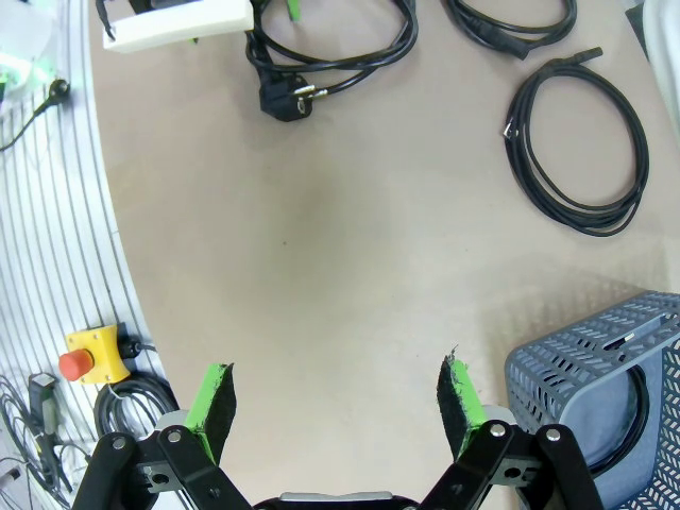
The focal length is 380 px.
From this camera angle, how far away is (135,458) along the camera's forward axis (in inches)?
3.13

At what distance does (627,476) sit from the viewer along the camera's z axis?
323 mm

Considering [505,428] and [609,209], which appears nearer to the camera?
[505,428]

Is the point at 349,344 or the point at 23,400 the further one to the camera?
the point at 23,400

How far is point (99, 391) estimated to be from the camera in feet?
1.526

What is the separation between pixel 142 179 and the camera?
31.8 cm

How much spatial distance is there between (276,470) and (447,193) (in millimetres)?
304

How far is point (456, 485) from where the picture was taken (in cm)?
7.2

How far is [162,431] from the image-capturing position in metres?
0.088

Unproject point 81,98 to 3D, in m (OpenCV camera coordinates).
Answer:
(-0.390, -0.249, 0.450)

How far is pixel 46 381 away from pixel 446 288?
604 millimetres

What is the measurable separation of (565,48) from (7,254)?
0.840 m

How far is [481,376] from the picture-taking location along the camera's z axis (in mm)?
322

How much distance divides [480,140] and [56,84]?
1.907ft

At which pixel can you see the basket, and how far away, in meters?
(574,368), 0.228 meters

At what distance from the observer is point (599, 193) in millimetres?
305

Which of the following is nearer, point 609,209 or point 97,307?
point 609,209

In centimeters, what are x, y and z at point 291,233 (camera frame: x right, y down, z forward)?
(-3.9, -2.4, 31.7)
